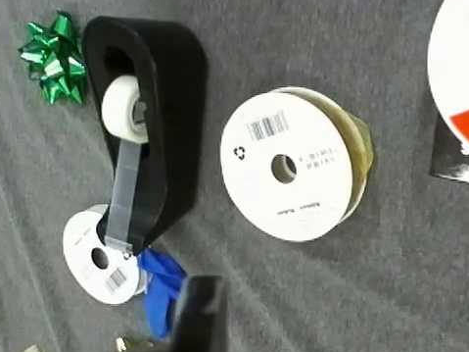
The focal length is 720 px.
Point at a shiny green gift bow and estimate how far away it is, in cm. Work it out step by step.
Pixel: (56, 58)
Endpoints: (46, 25), (59, 102)
Size in the image = √((59 − 46)² + (102 − 25)²) = 78 px
Physical size ≈ 5.8 cm
Distance = focal length × physical size / size in the image = 720 × 5.8 / 78 = 53.5 cm
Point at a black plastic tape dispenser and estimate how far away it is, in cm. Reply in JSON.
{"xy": [178, 107], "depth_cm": 49.4}
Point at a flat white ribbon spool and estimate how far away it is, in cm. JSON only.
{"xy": [92, 274], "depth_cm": 62.5}
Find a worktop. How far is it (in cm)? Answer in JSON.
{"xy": [389, 324], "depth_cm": 50.3}
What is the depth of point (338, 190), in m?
0.463
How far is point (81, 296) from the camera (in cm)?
66.9
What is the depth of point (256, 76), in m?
0.494
